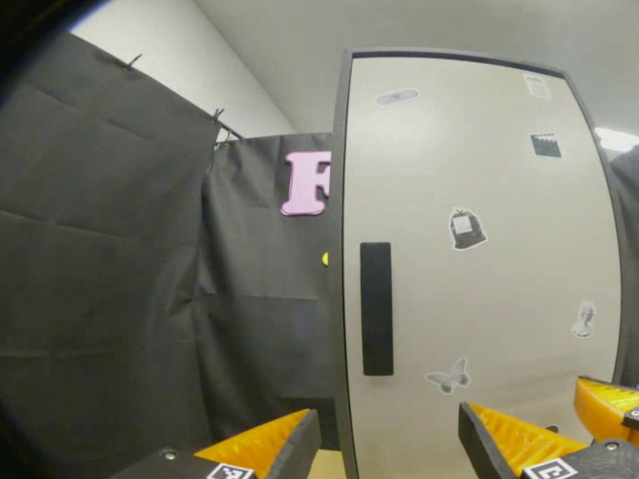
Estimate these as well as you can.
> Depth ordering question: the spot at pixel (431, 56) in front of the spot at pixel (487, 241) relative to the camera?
no
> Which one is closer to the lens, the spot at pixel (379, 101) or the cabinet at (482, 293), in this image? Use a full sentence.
Checking the spot at pixel (379, 101) against the cabinet at (482, 293), the one with less depth is the cabinet at (482, 293).
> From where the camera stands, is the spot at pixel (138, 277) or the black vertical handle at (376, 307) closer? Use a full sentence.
In this photo, of the spot at pixel (138, 277) and the black vertical handle at (376, 307), the one closer to the camera is the black vertical handle at (376, 307).
